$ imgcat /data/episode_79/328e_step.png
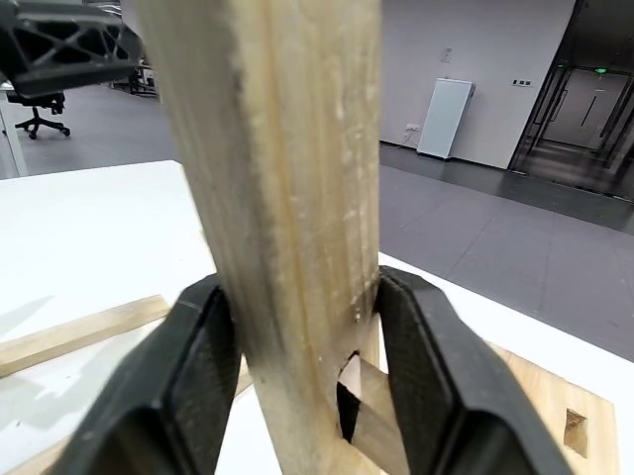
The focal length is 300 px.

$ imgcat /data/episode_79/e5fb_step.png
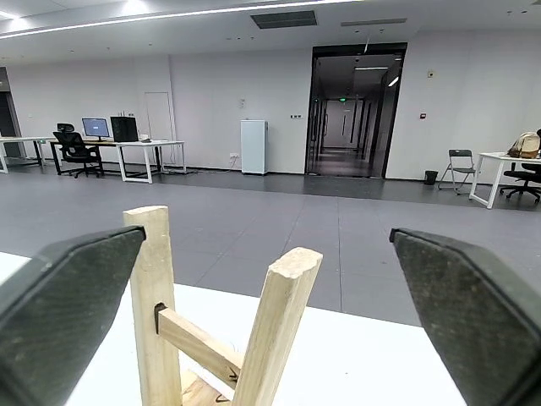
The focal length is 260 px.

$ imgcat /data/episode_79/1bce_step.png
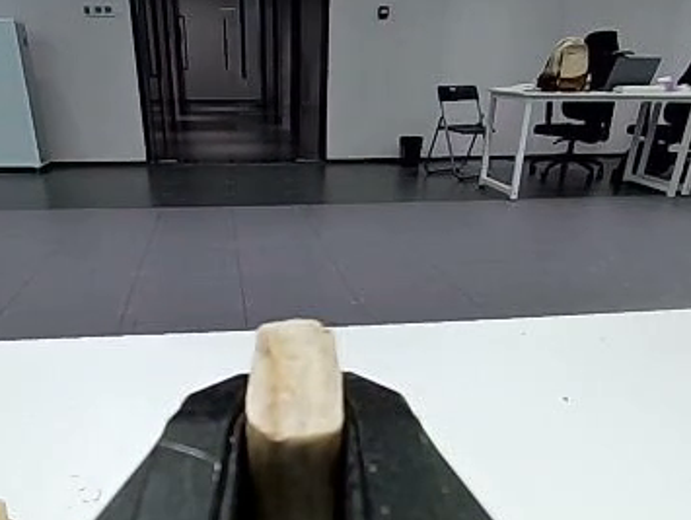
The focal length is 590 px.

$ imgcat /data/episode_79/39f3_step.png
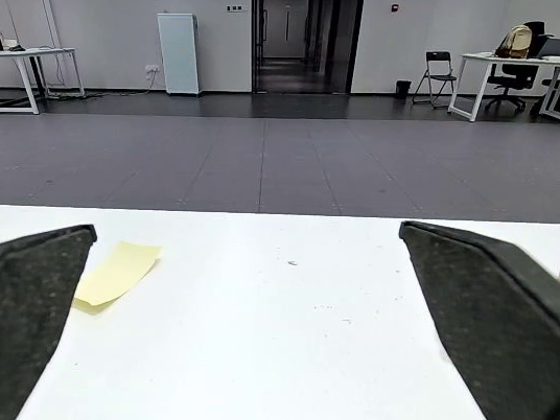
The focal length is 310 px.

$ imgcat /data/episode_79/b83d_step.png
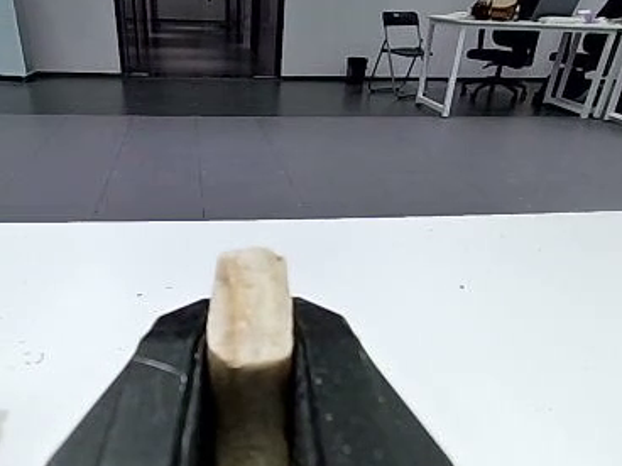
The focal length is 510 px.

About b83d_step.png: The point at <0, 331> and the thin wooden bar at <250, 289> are 22.6 centimeters apart.
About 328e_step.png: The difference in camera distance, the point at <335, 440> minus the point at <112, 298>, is -18.8 centimeters.
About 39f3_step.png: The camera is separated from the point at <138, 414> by 18.0 centimeters.
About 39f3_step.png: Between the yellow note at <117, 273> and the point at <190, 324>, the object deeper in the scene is the yellow note at <117, 273>.
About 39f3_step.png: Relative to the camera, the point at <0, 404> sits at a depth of 5.6 centimeters.
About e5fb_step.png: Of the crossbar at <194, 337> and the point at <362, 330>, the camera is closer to the crossbar at <194, 337>.
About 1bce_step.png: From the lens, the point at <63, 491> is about 22.9 centimeters away.
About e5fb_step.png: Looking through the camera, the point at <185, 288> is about 50.9 centimeters away.
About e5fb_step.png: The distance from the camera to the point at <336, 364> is 35.5 centimeters.
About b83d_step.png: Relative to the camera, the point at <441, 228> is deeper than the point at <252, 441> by 33.9 centimeters.
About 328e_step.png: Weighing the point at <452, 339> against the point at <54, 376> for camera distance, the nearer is the point at <452, 339>.
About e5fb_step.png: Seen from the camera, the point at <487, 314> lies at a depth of 5.5 centimeters.
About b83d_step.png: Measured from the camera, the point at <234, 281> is 8.4 centimeters away.
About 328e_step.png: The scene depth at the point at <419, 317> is 6.6 centimeters.
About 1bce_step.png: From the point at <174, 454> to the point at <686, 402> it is 33.5 centimeters.
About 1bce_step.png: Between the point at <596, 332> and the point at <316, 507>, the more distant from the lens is the point at <596, 332>.
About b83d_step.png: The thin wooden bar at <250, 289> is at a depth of 8.2 centimeters.
